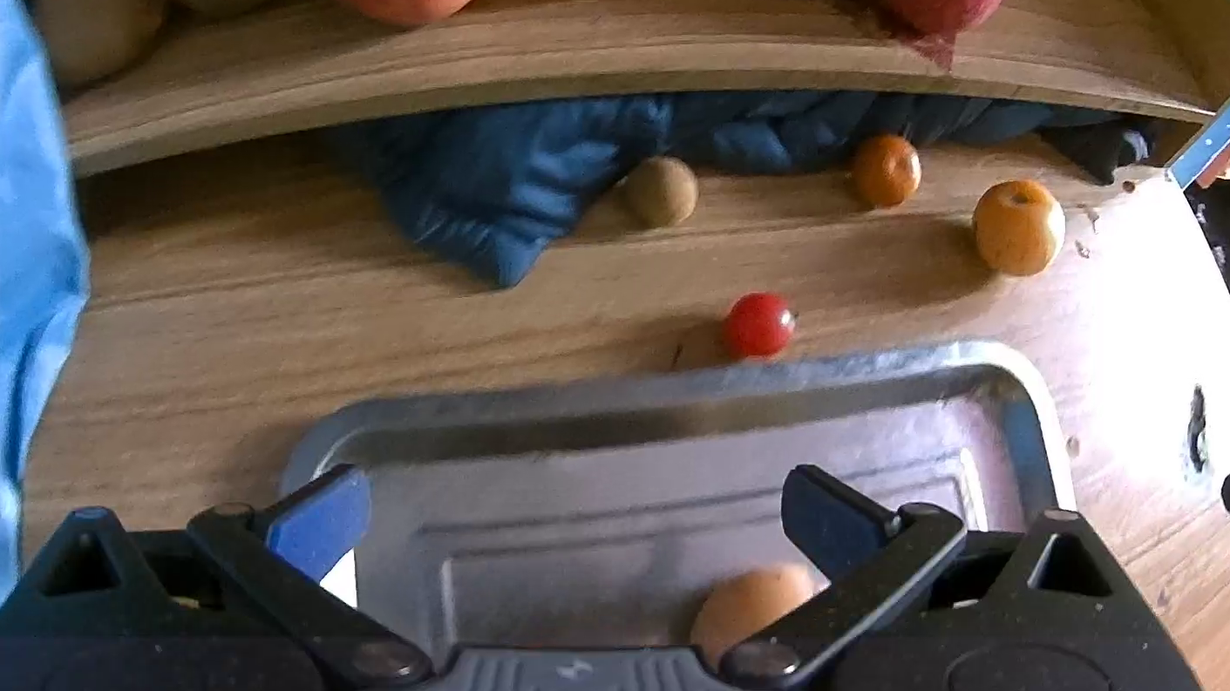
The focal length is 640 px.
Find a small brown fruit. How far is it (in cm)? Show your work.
Location: (662, 190)
Edge pixels: (633, 220), (687, 166)
Apparent size = √((687 − 633)² + (220 − 166)²) = 76 px
Physical size ≈ 3.0 cm
Distance from the camera = focal length × physical size ÷ apparent size = 640 × 3.0 ÷ 76 = 25.3 cm
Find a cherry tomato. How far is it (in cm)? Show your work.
Location: (758, 325)
Edge pixels: (721, 326), (795, 326)
Apparent size = 795 − 721 = 74 px
Physical size ≈ 2.7 cm
Distance from the camera = focal length × physical size ÷ apparent size = 640 × 2.7 ÷ 74 = 23.4 cm
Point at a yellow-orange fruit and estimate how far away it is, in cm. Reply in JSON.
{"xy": [1017, 226], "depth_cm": 23.1}
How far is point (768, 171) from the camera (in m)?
0.27
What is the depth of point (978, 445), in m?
0.22
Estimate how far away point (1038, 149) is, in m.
0.30
